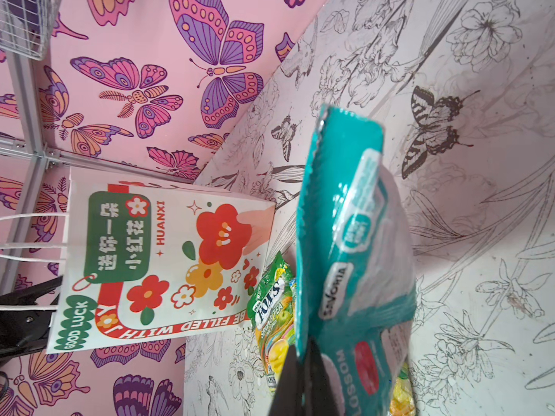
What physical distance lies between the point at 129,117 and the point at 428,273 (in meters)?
0.740

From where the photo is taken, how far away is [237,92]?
0.633 meters

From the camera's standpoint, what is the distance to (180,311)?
0.375 metres

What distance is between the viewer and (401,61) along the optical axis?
0.285 metres

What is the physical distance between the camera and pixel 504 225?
184mm

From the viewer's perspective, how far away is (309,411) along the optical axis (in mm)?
65

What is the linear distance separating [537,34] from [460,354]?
240 millimetres

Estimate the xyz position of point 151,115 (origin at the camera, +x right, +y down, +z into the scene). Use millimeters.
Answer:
(-312, -217, 692)

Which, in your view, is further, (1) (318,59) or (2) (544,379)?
(1) (318,59)

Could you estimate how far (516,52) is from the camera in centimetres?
19.4

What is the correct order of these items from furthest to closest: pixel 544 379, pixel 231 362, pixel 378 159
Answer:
pixel 231 362 > pixel 544 379 > pixel 378 159

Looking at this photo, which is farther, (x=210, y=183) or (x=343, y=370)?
(x=210, y=183)

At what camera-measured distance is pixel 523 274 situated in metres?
0.170

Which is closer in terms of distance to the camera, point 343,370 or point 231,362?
point 343,370

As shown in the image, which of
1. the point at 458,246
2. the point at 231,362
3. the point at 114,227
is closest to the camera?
the point at 458,246

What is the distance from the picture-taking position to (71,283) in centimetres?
29.8

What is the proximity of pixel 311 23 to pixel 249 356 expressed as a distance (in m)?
0.553

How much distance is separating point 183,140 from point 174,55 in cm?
25.9

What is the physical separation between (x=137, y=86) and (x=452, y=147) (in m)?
0.640

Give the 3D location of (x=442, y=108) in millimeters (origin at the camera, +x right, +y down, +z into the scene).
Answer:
(158, -89, 238)

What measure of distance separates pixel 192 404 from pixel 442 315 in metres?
0.649

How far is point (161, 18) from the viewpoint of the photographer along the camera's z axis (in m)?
0.489

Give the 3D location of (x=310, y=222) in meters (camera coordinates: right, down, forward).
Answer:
(0.012, 0.005, 0.089)
